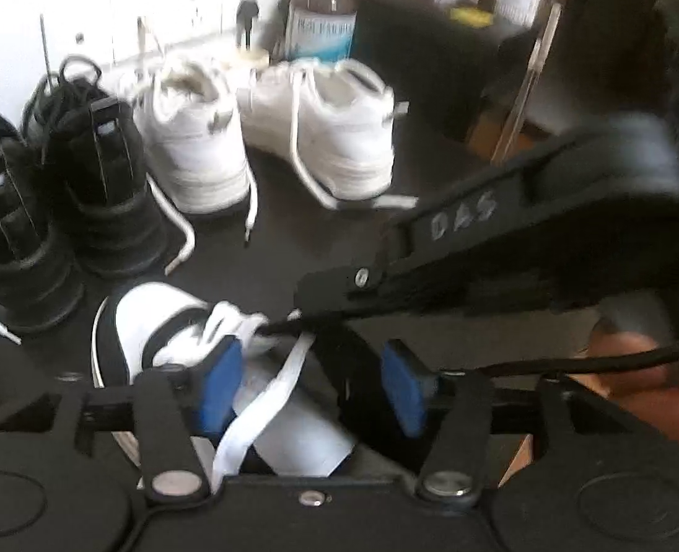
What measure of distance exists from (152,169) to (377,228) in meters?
0.230

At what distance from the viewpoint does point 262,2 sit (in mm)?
610

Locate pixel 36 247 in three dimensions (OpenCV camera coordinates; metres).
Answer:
(-0.217, -0.017, 0.281)

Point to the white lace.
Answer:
(262, 411)

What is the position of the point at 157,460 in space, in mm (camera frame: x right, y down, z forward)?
(-28, 29, 64)

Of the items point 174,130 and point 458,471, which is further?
point 174,130

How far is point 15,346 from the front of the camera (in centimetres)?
29.7

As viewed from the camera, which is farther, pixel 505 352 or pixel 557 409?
pixel 505 352

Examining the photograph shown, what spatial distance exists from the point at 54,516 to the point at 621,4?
3.493 metres

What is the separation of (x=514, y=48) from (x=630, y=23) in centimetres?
275.4

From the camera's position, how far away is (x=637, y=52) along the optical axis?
2.425 metres

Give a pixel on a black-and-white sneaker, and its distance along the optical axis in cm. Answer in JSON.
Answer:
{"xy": [137, 324], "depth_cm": 24.4}

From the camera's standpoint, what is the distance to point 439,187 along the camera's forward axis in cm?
52.9

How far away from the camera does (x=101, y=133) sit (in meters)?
0.289

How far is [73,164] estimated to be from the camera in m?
0.299

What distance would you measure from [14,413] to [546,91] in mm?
3269

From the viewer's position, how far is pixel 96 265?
35.2 centimetres

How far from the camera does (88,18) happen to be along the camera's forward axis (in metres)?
0.418

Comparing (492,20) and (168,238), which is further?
(492,20)

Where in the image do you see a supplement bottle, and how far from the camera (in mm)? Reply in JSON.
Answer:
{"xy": [324, 15], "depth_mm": 583}
